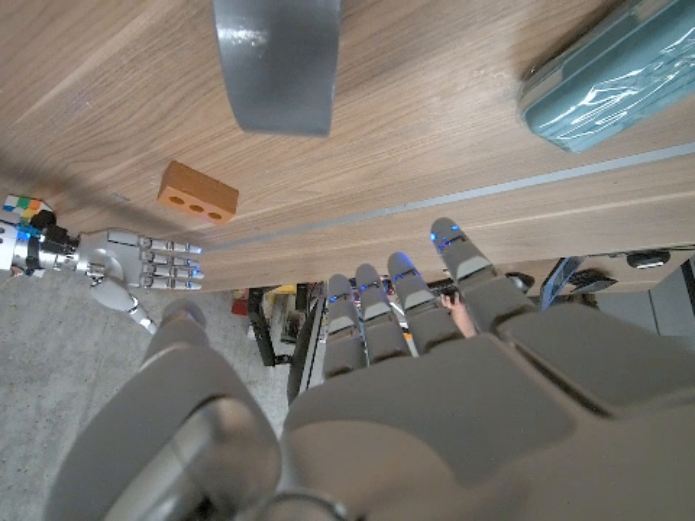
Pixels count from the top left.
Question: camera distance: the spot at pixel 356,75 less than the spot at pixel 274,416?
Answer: Yes.

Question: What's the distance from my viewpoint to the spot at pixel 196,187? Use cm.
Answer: Around 42.8 cm.

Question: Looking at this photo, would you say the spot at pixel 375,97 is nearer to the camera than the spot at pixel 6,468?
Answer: Yes.

